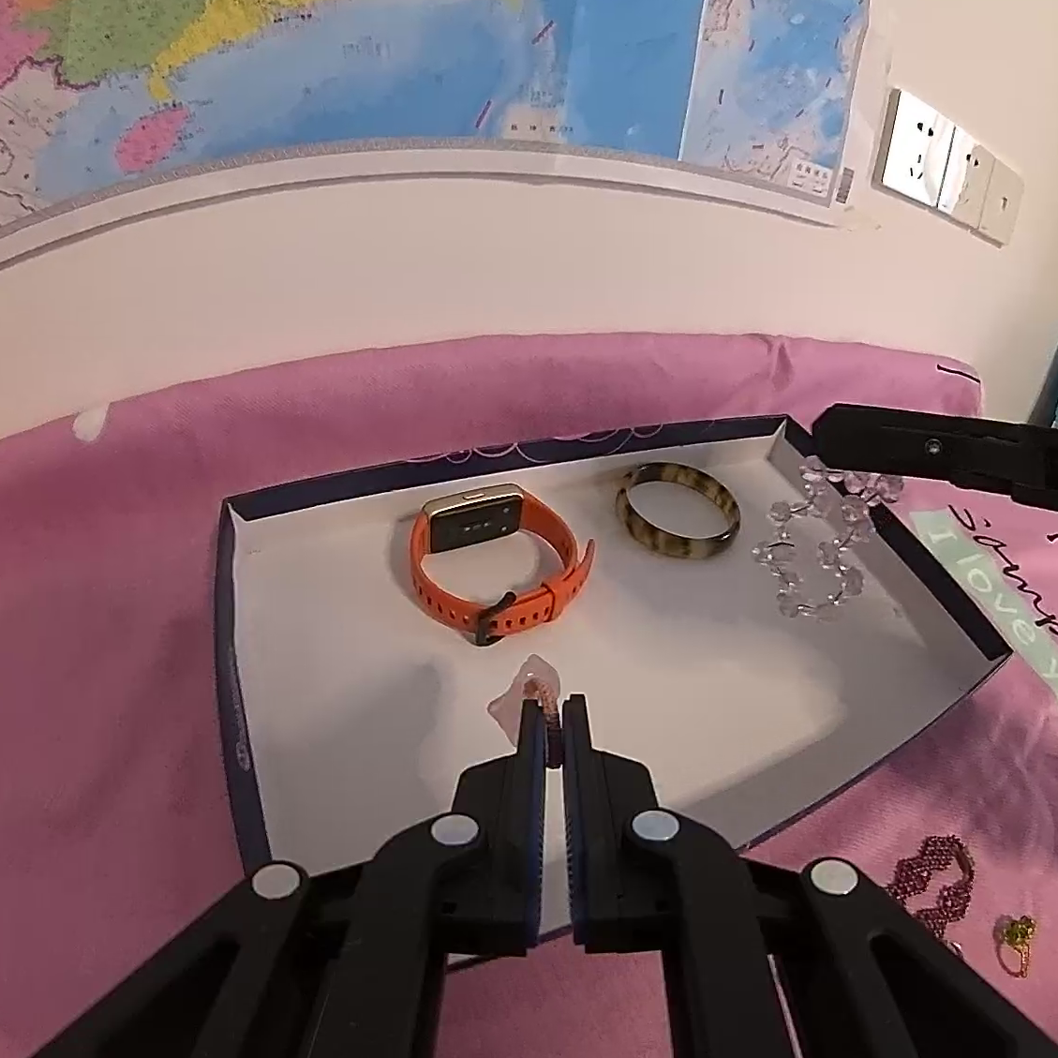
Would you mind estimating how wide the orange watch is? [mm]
Approximately 67 millimetres
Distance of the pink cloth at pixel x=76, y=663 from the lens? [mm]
Approximately 175 millimetres
